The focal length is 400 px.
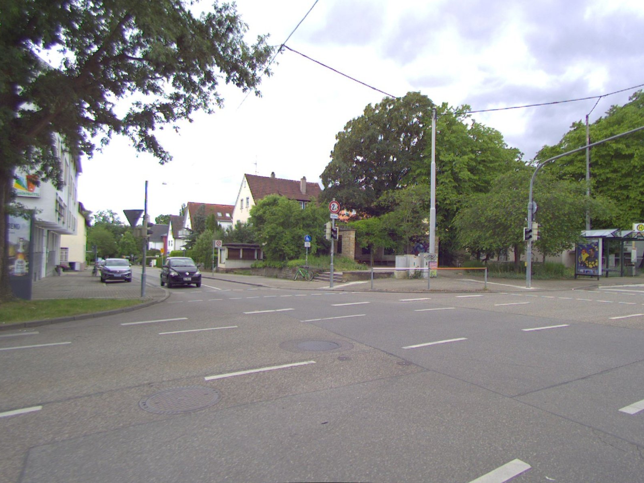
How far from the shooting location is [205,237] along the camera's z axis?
54744mm

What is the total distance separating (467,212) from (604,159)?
13539 mm

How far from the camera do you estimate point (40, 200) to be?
19.2m

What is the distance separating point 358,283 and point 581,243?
14.0 m

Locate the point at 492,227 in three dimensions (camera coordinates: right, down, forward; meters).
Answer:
(10.25, -0.82, 23.70)

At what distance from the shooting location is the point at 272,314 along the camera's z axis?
9.60 m

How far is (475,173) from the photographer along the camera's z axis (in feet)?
116

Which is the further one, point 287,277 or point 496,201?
point 287,277

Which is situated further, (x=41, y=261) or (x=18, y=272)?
(x=41, y=261)

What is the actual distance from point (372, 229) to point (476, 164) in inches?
454

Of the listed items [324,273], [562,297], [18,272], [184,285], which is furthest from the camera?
[324,273]

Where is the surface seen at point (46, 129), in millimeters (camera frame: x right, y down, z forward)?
(-7900, -3079, 11544)

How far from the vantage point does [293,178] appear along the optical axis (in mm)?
55491

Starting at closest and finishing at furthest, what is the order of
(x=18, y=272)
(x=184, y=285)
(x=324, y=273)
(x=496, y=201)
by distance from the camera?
1. (x=18, y=272)
2. (x=184, y=285)
3. (x=496, y=201)
4. (x=324, y=273)

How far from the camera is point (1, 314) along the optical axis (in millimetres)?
8542

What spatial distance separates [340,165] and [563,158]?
18.3m

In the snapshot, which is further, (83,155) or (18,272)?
(83,155)

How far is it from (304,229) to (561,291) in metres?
18.0

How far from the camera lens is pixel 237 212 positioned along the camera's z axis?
53808mm

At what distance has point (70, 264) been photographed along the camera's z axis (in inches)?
2085

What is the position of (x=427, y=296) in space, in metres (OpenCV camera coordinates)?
(3.73, 1.86, 13.90)

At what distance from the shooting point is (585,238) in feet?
69.3

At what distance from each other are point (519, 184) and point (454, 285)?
9151mm
